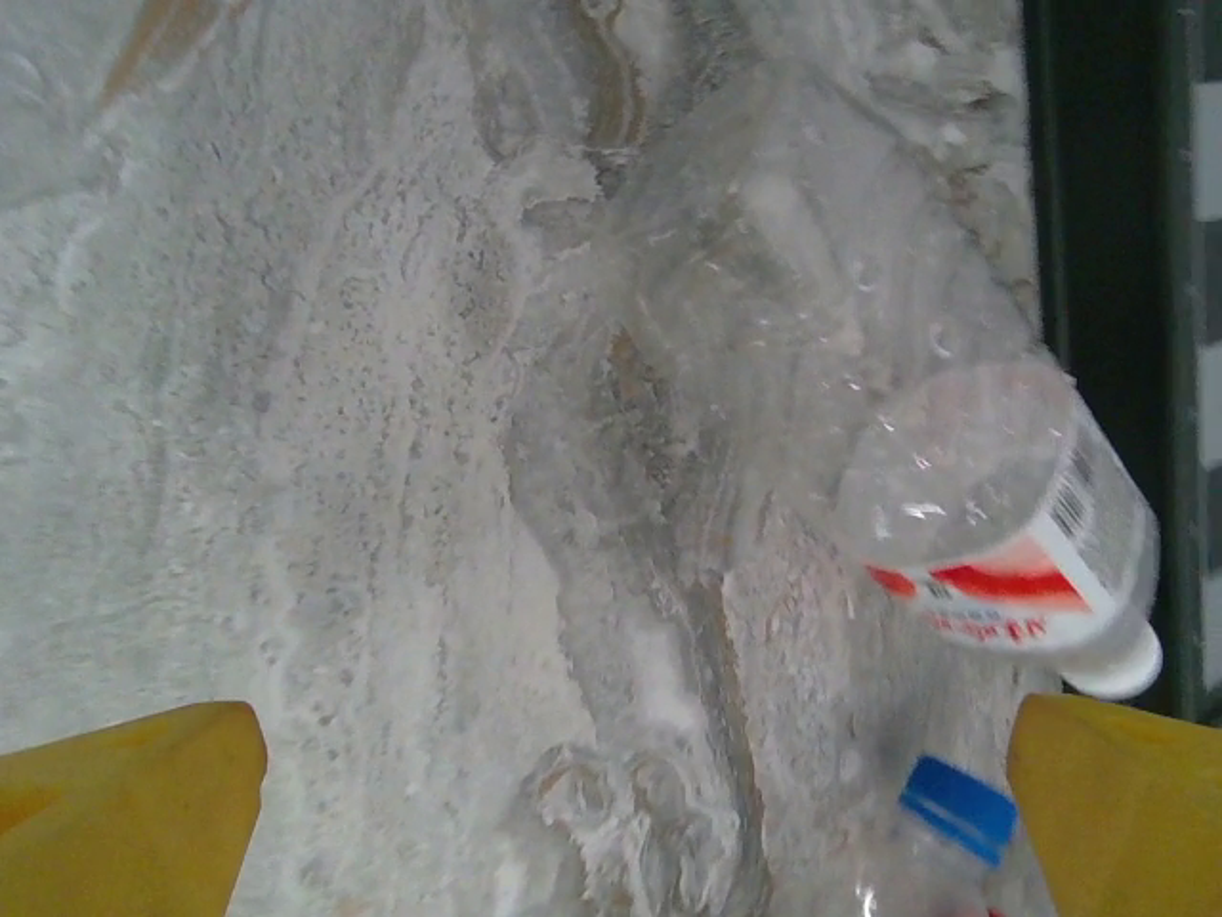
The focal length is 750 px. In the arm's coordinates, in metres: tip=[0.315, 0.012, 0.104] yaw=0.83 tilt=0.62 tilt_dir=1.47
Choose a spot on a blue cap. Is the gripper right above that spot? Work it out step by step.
Blue cap: pixel (955, 803)
Going straight down, the gripper lands at: (434, 579)
Gap right in the image ~ 0.137 m
Gap up in the image ~ -0.074 m
Image right, in the arm's axes = (cos(yaw), sin(yaw)) = (cos(0.83), sin(0.83)) = (0.675, 0.738)
Image up, in the arm's axes = (-sin(yaw), cos(yaw)) = (-0.738, 0.675)
Move = gap right * image right + gap up * image up = 0.137 * (0.675, 0.738) + (-0.074) * (-0.738, 0.675) = (0.147, 0.051) m
Goal = tip + move = (0.315, 0.012) + (0.147, 0.051) = (0.462, 0.063) m
Length of the move = sqrt(0.147**2 + 0.051**2) = 0.156 m
Lined up (within 0.02 m)? 0.156 >= 0.02, so no
